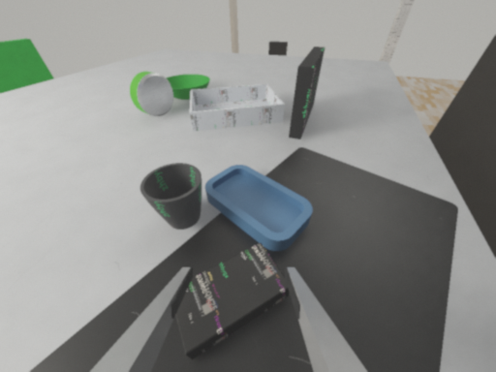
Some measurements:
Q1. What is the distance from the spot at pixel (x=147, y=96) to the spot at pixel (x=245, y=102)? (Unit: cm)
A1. 21.7

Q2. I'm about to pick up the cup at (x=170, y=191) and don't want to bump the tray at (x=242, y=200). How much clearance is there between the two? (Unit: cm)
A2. 1.1

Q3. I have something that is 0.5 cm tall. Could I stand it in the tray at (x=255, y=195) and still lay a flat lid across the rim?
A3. yep

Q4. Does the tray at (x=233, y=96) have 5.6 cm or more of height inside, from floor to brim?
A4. nope

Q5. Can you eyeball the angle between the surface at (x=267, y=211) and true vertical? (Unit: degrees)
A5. 90

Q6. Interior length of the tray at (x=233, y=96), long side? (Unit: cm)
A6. 17.6

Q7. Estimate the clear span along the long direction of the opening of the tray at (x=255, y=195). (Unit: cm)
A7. 10.9

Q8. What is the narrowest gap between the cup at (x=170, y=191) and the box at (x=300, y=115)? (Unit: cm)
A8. 20.7

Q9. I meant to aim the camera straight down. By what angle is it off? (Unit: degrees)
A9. 47

